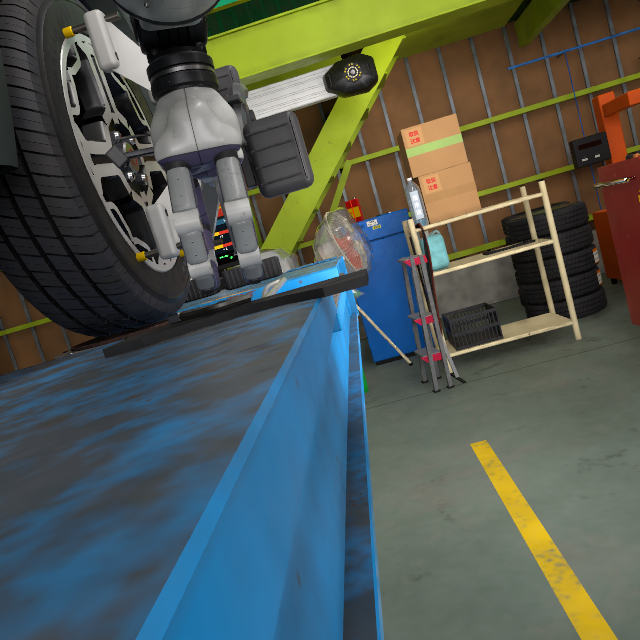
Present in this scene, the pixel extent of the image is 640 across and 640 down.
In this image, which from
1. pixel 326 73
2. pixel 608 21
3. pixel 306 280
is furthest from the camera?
pixel 608 21

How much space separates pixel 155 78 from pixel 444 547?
5.210ft

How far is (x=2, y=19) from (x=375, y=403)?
2.96 m

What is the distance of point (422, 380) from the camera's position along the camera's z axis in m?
3.68

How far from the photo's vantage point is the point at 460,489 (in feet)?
7.09

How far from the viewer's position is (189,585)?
0.412ft

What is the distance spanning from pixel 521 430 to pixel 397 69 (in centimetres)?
400.0

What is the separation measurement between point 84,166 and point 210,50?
324.0 centimetres

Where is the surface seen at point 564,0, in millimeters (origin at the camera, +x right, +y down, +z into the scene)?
(1760, -2300, 4285)

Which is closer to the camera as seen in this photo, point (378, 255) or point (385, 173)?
point (378, 255)

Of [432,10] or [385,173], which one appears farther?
[385,173]

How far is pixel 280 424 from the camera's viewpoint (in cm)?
26.4

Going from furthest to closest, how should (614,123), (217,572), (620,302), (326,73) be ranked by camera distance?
1. (614,123)
2. (620,302)
3. (326,73)
4. (217,572)

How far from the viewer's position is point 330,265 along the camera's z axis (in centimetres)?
152.2

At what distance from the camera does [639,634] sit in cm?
127.8

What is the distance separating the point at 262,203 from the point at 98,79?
4686 millimetres

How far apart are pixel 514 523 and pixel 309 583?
1.68 metres

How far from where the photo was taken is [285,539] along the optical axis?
0.710 ft

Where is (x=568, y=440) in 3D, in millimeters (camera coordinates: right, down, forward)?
(961, 466, 2303)

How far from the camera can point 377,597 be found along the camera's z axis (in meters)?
0.44

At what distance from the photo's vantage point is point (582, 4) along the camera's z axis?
5.27 meters

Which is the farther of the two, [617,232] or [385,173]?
[385,173]

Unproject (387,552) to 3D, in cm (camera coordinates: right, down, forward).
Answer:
(21.4, 73.6, 188.5)
